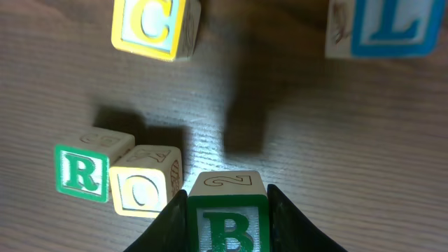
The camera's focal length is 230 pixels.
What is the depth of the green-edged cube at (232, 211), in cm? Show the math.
Actual size ≈ 2.9 cm
Opposite edges: (187, 211), (268, 211)
Size in the image = 268 - 187 = 81 px
Depth = focal length × actual size / size in the image = 230 × 2.9 / 81 = 8.2 cm
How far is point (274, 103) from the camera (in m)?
0.127
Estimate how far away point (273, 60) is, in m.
0.121
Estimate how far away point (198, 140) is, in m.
0.139
